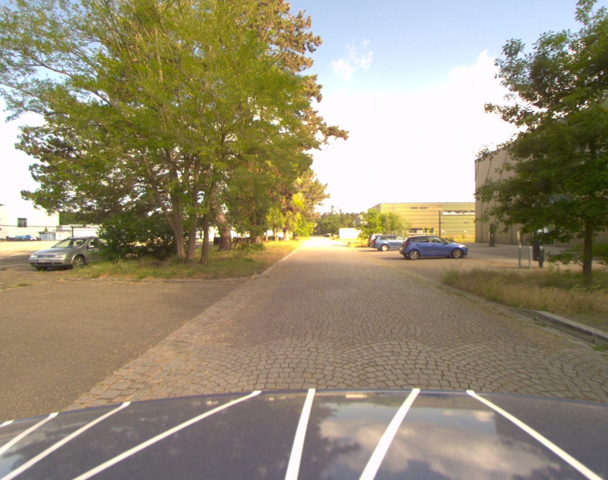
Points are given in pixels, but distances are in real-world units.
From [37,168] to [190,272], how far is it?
456 inches

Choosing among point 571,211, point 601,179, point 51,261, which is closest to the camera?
point 601,179

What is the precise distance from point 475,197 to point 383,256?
49.8ft

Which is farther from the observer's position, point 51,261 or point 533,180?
point 51,261

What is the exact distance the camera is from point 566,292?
769cm

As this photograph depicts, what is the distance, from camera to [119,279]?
1071 cm

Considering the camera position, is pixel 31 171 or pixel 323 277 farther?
pixel 31 171

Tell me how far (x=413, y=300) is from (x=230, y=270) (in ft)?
24.6

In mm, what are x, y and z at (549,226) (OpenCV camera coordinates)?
(6636, -358, 8150)

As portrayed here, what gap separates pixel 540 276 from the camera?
10002 millimetres

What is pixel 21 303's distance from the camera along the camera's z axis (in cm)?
789

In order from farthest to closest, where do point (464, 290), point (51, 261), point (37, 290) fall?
point (51, 261)
point (37, 290)
point (464, 290)

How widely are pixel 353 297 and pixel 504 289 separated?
3.83m

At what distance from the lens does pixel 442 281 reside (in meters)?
9.83

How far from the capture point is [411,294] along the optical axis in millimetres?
8502

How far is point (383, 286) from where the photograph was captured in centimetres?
970

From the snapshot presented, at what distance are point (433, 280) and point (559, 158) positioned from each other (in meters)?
5.88

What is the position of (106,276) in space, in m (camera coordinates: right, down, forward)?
(-6.97, 1.28, 11.15)

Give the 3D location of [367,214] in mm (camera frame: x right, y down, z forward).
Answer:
(8177, -3240, 39163)

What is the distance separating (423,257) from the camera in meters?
18.5

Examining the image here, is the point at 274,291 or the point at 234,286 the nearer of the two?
the point at 274,291

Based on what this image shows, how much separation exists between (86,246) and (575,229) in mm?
18060

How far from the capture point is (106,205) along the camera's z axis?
18083 mm
